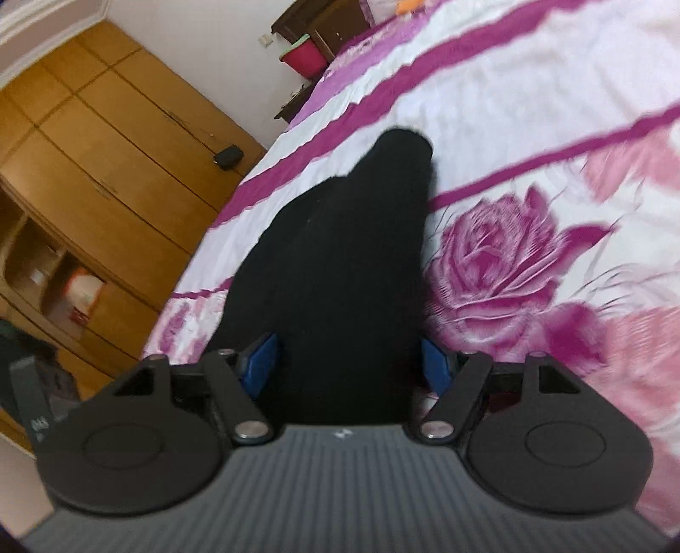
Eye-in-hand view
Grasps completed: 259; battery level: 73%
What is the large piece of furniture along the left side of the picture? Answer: It is a wooden wardrobe with tall doors and some open shelves.
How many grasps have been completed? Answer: 259 grasps
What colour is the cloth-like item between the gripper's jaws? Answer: Black
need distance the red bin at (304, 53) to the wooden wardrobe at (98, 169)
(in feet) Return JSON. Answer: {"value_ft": 5.0}
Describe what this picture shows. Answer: A gripper holds a dark, soft item beside a bed with a floral sheet, in a bedroom with wooden furniture and a red bin in the background.
